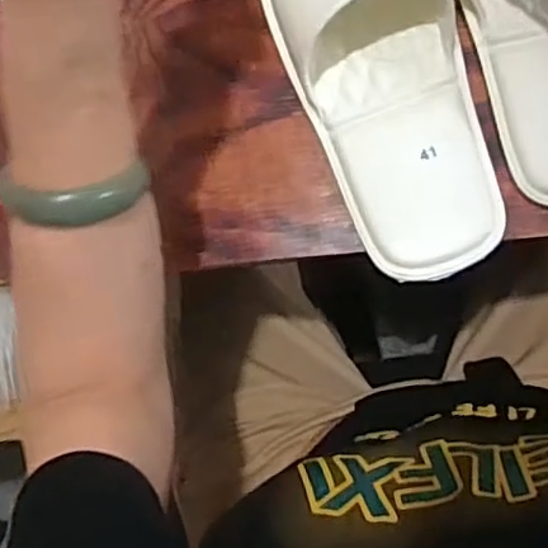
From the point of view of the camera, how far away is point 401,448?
364mm

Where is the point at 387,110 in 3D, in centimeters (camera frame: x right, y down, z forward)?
(6.7, -9.6, 43.9)

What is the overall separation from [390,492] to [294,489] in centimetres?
4.3

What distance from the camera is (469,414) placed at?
393 millimetres

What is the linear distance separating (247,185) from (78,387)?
0.158m

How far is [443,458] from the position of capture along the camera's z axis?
0.348m

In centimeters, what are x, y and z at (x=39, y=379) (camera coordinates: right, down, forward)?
(-11.3, 5.1, 37.3)

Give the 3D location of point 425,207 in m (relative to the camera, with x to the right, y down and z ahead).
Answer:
(0.087, -0.038, 0.426)

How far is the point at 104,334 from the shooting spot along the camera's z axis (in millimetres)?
377

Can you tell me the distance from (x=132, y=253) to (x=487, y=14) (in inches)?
9.61

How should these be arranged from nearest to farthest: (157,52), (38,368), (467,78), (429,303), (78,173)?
(78,173), (38,368), (467,78), (157,52), (429,303)

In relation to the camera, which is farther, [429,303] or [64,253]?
[429,303]

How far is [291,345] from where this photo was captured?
63.7 cm

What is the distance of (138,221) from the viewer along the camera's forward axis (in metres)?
0.374

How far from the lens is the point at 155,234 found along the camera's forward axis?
1.272ft

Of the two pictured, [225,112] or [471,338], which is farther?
[471,338]

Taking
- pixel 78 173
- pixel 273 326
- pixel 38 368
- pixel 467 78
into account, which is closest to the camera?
pixel 78 173

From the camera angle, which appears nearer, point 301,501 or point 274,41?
point 301,501

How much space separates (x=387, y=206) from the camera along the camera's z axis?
0.430 m

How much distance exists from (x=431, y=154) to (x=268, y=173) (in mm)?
100

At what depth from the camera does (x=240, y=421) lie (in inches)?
23.77

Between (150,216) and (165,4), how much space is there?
0.581ft

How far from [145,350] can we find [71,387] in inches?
1.66
